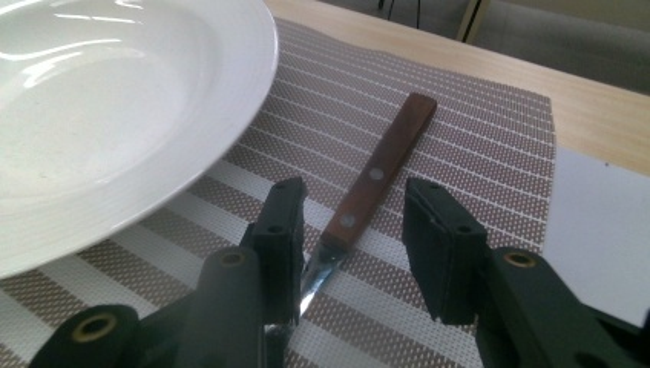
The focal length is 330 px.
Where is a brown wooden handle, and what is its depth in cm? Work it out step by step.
Location: (364, 197)
Opposite edges: (366, 163), (392, 179)
Span in pixels = sqrt((392 - 366)**2 + (179 - 163)**2) = 31 px
Real span ~ 1.3 cm
Depth = focal length * real span / span in pixels = 330 * 1.3 / 31 = 13.8 cm
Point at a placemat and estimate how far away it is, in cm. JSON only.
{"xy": [344, 85], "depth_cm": 19.5}
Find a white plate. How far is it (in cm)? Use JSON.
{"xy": [137, 78], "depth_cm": 18.6}
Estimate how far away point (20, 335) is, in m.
0.116
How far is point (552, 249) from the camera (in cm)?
13.6
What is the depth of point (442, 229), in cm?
7.5
